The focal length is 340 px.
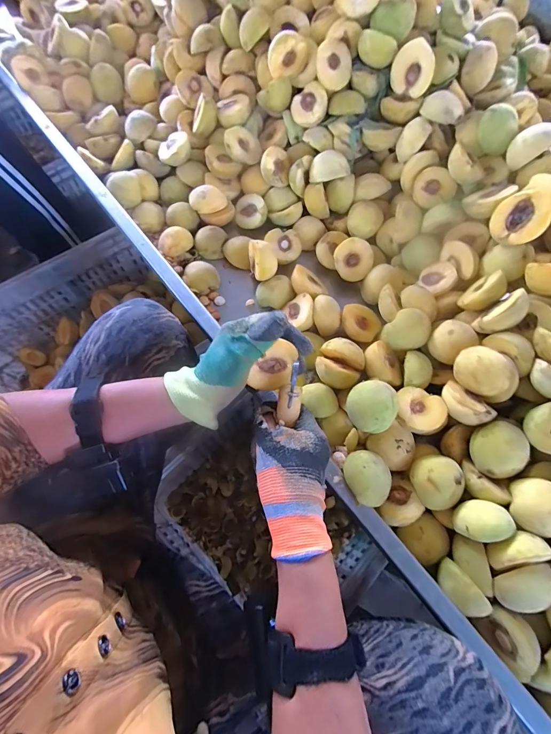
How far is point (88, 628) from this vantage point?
239 millimetres

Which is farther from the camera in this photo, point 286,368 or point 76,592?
point 286,368

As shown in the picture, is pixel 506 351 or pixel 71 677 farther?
pixel 506 351

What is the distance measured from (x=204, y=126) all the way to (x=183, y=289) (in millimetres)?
314

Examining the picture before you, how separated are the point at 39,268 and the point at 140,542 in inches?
23.43

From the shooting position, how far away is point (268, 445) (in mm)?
308

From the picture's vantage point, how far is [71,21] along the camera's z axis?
0.659 meters

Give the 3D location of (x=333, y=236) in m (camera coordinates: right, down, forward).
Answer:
(0.094, -0.212, 0.542)

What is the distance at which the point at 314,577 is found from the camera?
0.255 metres

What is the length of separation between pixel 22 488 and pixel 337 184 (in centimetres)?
58.3

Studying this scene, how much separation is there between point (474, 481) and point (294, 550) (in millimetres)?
246

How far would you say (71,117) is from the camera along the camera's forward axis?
2.069ft

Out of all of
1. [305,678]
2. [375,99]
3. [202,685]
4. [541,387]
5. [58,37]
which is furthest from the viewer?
[58,37]

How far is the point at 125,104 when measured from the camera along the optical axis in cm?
65.6

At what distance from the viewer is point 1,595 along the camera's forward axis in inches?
8.32

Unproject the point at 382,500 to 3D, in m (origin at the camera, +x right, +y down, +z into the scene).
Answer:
(0.119, 0.149, 0.373)

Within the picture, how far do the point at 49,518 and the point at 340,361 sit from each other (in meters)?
0.381

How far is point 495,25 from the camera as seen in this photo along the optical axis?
0.501m

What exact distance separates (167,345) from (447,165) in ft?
1.616

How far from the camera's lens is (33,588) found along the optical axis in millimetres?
229

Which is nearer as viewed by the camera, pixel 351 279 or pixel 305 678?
pixel 305 678

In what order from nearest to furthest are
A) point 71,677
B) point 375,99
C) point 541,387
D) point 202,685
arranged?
point 71,677 → point 202,685 → point 541,387 → point 375,99

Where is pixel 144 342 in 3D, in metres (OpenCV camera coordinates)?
(-0.145, -0.027, 0.371)
